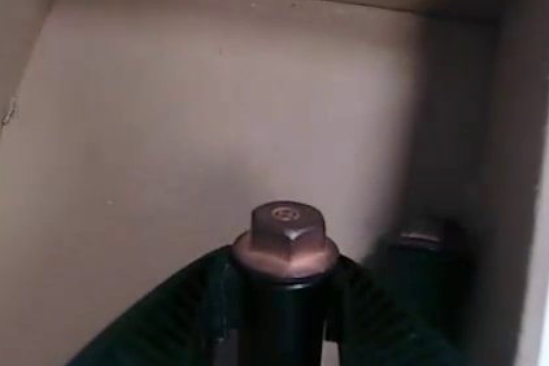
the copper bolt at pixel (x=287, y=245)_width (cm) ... 2.0
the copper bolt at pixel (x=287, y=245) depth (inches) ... 4.6
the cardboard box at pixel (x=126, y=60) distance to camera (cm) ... 18.2
